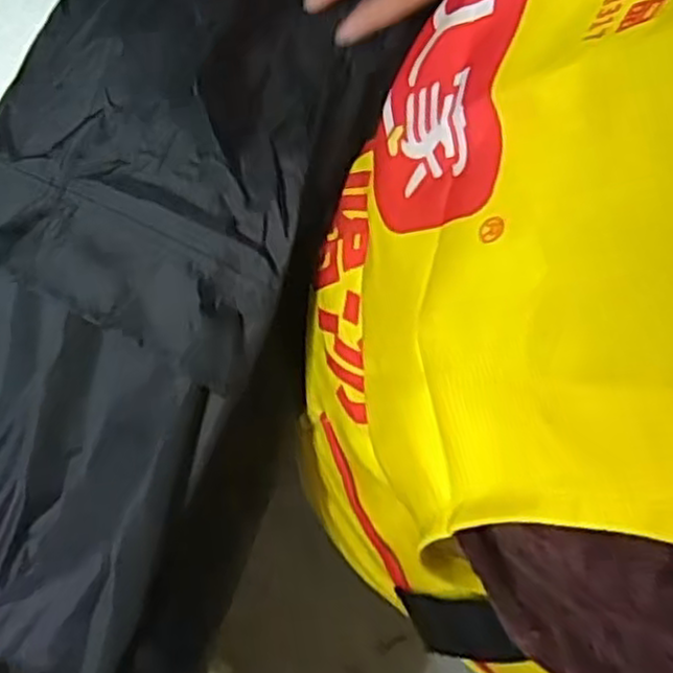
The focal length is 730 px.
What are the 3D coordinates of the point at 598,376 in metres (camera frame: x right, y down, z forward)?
(0.057, 0.006, 0.189)

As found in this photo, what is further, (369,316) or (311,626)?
(311,626)

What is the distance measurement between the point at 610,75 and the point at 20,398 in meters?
0.29

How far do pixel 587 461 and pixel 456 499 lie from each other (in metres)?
0.05

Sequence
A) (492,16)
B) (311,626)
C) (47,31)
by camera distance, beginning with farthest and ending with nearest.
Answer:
(311,626) > (47,31) > (492,16)

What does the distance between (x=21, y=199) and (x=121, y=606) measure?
0.20m

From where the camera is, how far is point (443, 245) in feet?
0.82

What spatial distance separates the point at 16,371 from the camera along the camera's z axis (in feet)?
1.18

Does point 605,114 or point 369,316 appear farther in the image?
point 369,316

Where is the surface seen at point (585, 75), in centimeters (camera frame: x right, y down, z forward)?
(6.7, -7.2, 20.7)

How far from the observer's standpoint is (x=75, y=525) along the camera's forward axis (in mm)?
358

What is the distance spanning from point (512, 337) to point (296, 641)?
44.04 inches

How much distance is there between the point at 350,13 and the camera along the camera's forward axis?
0.43m

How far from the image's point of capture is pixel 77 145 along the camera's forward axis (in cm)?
37.1

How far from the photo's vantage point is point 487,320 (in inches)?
8.68

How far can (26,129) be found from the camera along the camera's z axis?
1.233 feet

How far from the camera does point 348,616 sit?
1.25 m

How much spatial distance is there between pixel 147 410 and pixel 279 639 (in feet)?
3.14

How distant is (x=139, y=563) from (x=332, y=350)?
13.8 centimetres

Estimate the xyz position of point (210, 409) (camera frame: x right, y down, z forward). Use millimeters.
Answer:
(-62, 33, 364)

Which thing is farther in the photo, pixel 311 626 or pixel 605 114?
pixel 311 626

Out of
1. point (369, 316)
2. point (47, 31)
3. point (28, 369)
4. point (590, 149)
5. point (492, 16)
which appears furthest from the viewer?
point (47, 31)

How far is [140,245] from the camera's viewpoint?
1.189 feet
